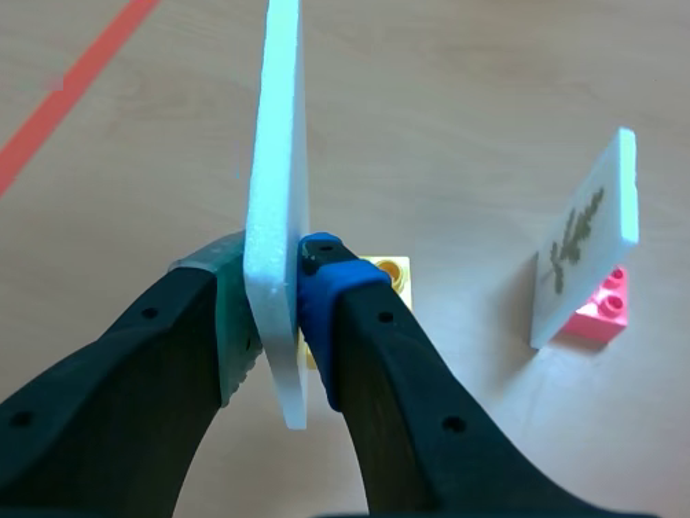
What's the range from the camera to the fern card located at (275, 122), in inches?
3.9 in.

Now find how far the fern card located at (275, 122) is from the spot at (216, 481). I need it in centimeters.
18.2 cm.

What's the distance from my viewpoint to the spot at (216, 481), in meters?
0.230 m.

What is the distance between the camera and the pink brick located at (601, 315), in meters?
0.248 m.

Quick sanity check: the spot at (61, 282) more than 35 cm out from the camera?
Nope.

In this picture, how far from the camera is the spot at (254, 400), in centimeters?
24.6 cm.

